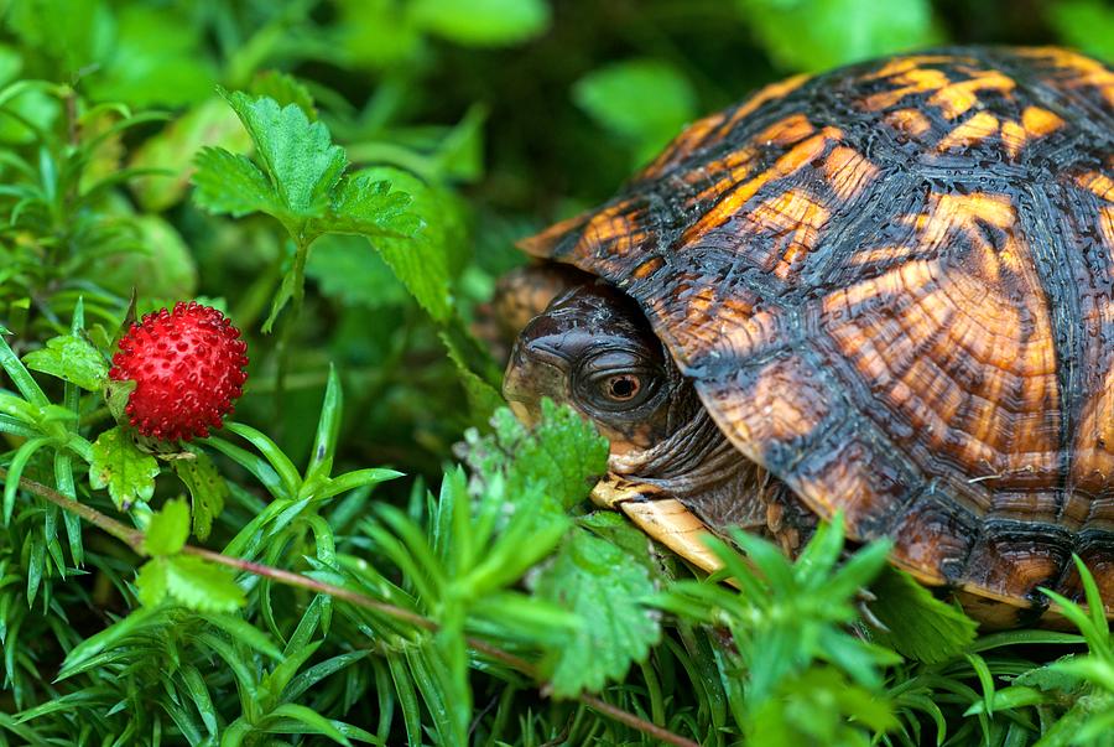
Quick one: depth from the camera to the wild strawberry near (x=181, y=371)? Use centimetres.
around 12.8 centimetres
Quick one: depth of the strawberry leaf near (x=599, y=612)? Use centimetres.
around 11.9 centimetres
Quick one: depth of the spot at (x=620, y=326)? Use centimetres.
around 14.4 centimetres
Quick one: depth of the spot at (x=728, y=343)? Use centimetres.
around 13.5 centimetres
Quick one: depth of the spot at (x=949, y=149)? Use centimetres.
around 14.4 centimetres
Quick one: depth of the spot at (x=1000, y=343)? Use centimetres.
around 13.7 centimetres
